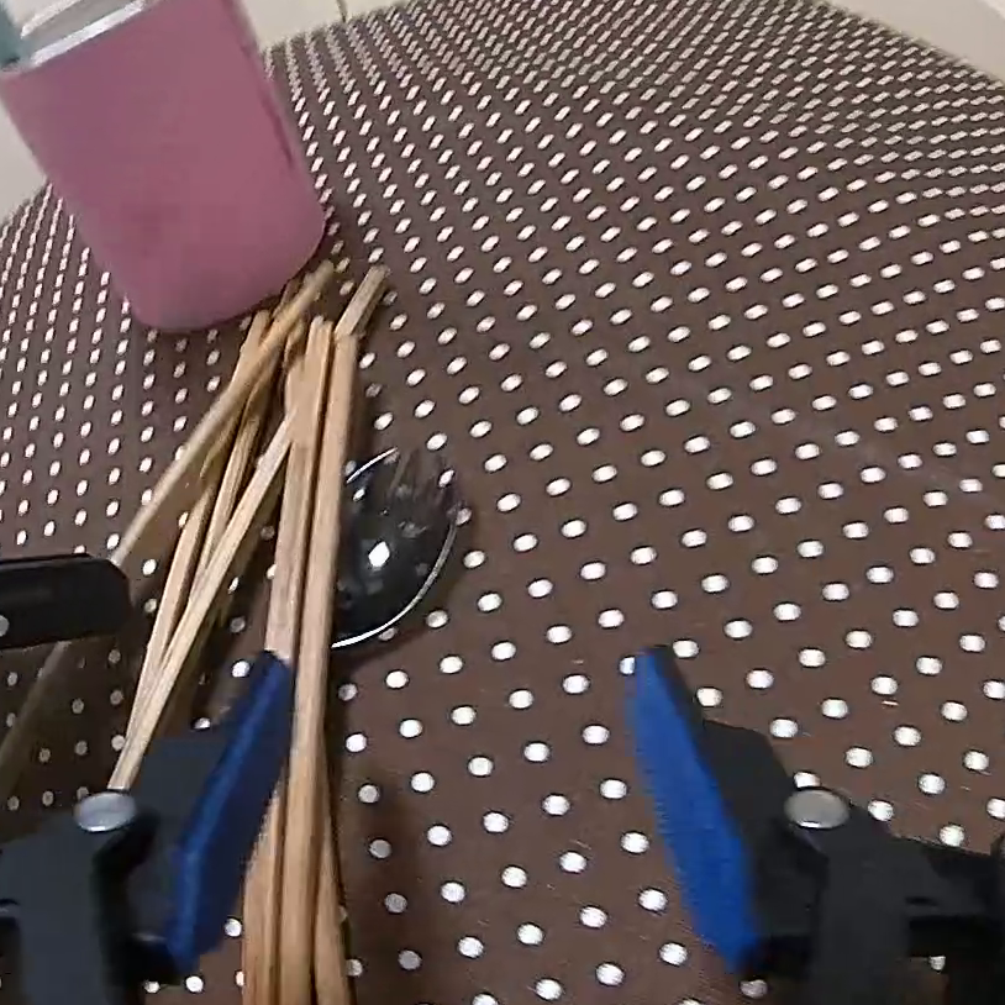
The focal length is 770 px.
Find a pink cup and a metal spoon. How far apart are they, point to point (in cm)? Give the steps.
Pink cup: pixel (151, 114), depth ≈ 17.9 cm
Metal spoon: pixel (405, 509), depth ≈ 17.6 cm
Difference across the image ≈ 12.7 cm
Depth difference = 17.9 - 17.6 = 0.3 cm
Distance = √(difference across the image² + depth difference²) = √(12.7² + 0.3²) = 12.7 cm
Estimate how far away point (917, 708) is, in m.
0.129
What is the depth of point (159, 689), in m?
0.154
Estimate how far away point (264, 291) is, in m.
0.238
